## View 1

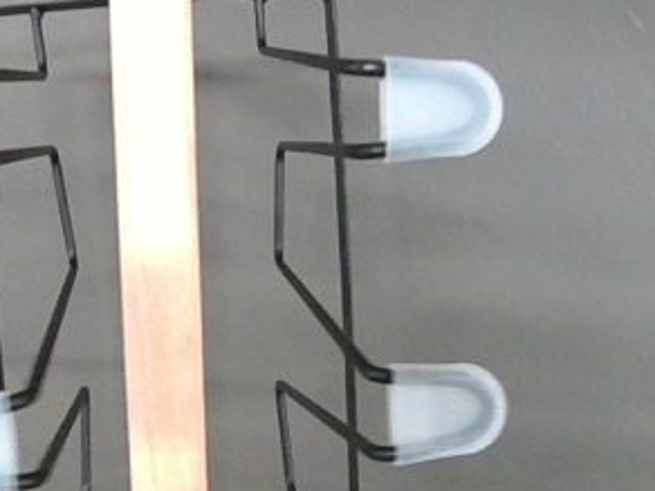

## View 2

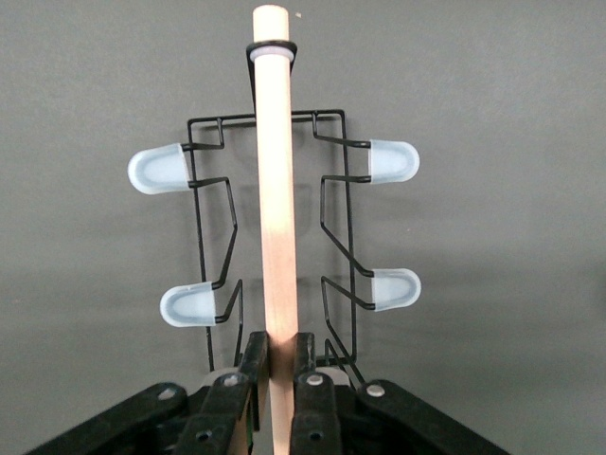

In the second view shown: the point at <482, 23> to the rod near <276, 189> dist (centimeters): 30.4
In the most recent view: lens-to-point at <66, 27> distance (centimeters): 29.7
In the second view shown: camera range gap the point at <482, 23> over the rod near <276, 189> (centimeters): 18.4
